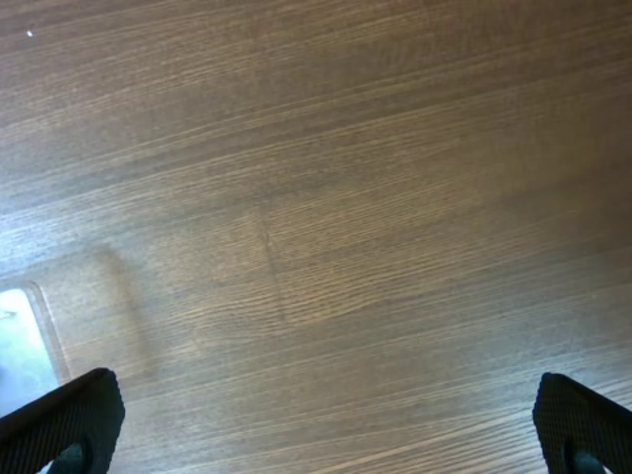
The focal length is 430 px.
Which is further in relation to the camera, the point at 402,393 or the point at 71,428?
the point at 402,393

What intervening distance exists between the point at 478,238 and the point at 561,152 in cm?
9.5

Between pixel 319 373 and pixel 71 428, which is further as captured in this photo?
pixel 319 373

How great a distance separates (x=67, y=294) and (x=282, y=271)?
17.3cm

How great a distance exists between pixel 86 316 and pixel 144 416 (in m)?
0.094

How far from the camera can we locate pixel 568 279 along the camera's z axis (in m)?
0.336

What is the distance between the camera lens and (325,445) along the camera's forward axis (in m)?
0.348

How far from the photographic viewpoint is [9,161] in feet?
1.116

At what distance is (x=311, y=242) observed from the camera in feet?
1.112

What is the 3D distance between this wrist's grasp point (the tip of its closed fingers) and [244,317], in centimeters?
25.7

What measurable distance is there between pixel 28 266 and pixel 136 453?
0.174m

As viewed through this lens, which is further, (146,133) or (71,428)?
(146,133)

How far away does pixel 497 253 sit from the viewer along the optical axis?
336 mm

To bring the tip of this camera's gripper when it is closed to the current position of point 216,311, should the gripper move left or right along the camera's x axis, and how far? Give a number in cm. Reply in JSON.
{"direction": "left", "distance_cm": 8.2}

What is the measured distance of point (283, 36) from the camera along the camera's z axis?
0.330 metres

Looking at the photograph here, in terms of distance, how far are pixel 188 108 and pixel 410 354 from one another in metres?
0.262

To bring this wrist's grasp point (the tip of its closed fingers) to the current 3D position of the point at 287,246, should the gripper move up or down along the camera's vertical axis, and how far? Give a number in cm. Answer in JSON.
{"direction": "up", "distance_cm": 2.7}

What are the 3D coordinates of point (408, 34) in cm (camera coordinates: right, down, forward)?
(7.2, -15.7, 32.8)

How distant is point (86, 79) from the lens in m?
0.335

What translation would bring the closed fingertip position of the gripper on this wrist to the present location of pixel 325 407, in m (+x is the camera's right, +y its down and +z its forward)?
(0.005, 0.104, 0.251)

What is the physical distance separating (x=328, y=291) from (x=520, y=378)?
0.172 m

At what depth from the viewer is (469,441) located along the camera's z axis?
345 millimetres

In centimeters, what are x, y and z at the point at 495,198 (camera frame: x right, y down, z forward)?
(14.3, -3.1, 33.4)

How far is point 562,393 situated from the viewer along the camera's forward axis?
0.083 metres

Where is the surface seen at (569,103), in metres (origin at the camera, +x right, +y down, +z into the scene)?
(0.200, -0.106, 0.328)
